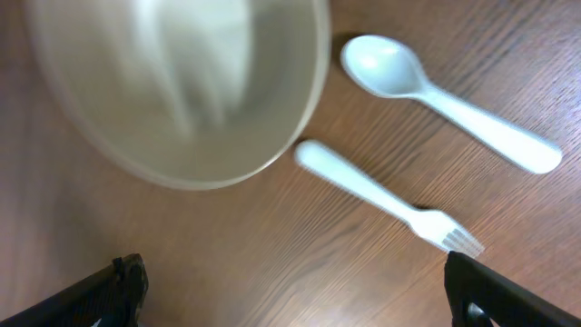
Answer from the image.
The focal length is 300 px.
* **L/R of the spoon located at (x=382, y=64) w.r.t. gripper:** right
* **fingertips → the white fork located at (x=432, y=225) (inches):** 7.0
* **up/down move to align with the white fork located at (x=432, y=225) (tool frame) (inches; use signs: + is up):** -2.7
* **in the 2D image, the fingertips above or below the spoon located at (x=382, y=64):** below
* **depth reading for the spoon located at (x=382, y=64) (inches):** 7.5
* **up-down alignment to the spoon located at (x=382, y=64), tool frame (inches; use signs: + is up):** 1.9
